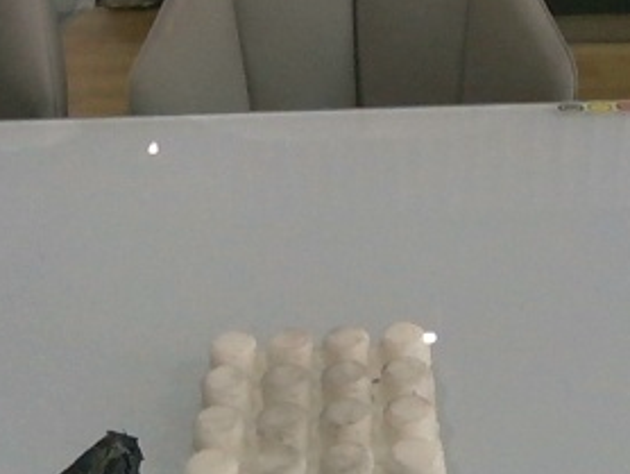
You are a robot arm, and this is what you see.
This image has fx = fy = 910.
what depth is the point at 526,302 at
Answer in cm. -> 59.1 centimeters.
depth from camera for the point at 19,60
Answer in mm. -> 996 millimeters.
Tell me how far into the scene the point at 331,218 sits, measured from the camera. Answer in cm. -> 71.3 centimeters.
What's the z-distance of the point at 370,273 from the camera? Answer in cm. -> 63.8 centimeters.
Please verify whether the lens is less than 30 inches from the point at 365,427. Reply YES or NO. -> YES.
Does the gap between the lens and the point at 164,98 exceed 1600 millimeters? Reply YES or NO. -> NO.
